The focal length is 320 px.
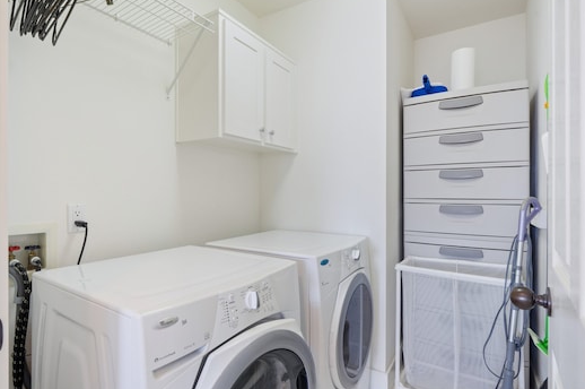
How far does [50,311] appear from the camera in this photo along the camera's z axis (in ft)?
3.21

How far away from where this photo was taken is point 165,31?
1.71 meters

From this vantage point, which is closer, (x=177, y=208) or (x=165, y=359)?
(x=165, y=359)

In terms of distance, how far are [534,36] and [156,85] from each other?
2.36 m

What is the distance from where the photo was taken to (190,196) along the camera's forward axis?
1913 mm

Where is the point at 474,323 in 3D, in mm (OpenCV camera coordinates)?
(975, 697, 1853)

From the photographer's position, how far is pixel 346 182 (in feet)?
7.26

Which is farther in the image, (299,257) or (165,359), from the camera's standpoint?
(299,257)

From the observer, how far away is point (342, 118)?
2232 millimetres

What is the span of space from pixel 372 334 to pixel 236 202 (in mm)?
1217

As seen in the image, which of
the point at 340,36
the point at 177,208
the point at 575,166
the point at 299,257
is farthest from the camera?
the point at 340,36

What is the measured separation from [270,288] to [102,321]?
0.52 metres

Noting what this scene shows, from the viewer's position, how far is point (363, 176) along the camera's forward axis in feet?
7.04

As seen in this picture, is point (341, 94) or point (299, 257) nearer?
point (299, 257)

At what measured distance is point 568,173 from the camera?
0.58m

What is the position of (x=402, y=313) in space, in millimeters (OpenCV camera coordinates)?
(669, 734, 2078)

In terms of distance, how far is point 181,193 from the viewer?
6.07 ft

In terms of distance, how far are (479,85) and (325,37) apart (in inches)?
55.7

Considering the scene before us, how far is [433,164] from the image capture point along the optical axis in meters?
2.18

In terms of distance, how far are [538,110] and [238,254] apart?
1905 mm

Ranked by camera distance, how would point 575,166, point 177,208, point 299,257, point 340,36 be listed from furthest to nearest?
point 340,36 > point 177,208 > point 299,257 > point 575,166

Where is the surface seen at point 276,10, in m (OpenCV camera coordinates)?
(-0.13, -1.41, 2.46)

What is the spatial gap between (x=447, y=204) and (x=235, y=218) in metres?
1.40
